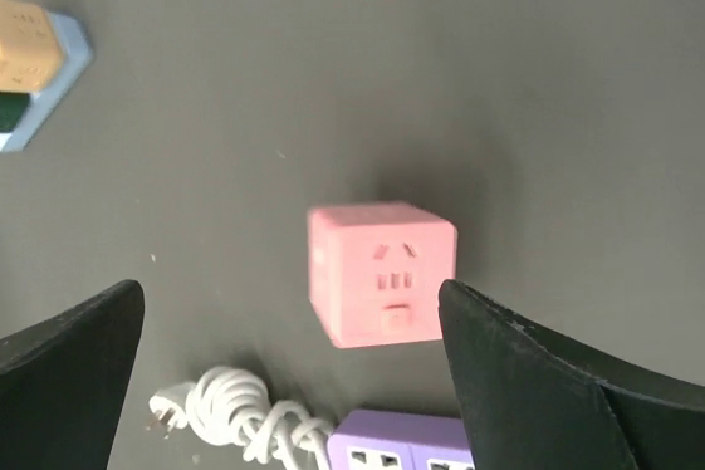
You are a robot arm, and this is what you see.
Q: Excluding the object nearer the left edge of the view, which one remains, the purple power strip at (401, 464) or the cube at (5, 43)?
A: the purple power strip
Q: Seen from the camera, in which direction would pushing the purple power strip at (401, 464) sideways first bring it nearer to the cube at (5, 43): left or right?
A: left
